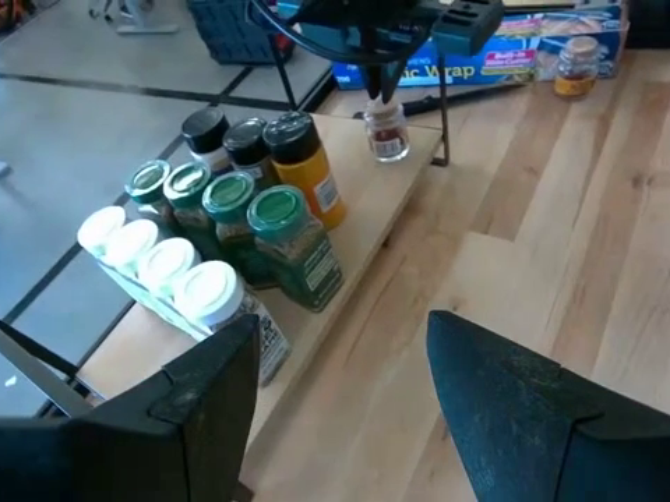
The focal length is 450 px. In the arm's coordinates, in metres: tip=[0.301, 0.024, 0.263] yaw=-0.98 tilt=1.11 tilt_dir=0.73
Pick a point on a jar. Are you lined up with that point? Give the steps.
Jar: pixel (292, 243)
Going straight down, the gripper lands: below the image
Gap right in the image ≈ -0.053 m
Gap up in the image ≈ 0.167 m
Image right, in the arm's axes = (cos(yaw), sin(yaw)) = (cos(-0.98), sin(-0.98)) = (0.557, -0.830)
Image up, in the arm's axes = (-sin(yaw), cos(yaw)) = (0.830, 0.557)
Move = gap right × image right + gap up × image up = -0.053 × (0.557, -0.830) + 0.167 × (0.830, 0.557) = (0.109, 0.137) m
New position = tip + move = (0.301, 0.024) + (0.109, 0.137) = (0.410, 0.161) m
Length of the move = √(0.109² + 0.137²) = 0.175 m
Lined up (within 0.02 m)? 0.175 ≥ 0.02, so no
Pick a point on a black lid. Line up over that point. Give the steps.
Black lid: pixel (205, 124)
Going straight down, the gripper lands: below the image
Gap right in the image ≈ -0.127 m
Gap up in the image ≈ 0.309 m
Image right, in the arm's axes = (cos(yaw), sin(yaw)) = (cos(-0.98), sin(-0.98)) = (0.557, -0.830)
Image up, in the arm's axes = (-sin(yaw), cos(yaw)) = (0.830, 0.557)
Move = gap right × image right + gap up × image up = -0.127 × (0.557, -0.830) + 0.309 × (0.830, 0.557) = (0.186, 0.278) m
New position = tip + move = (0.301, 0.024) + (0.186, 0.278) = (0.487, 0.302) m
Length of the move = √(0.186² + 0.278²) = 0.334 m
Lined up to begin with (within 0.02 m)? 0.334 ≥ 0.02, so no
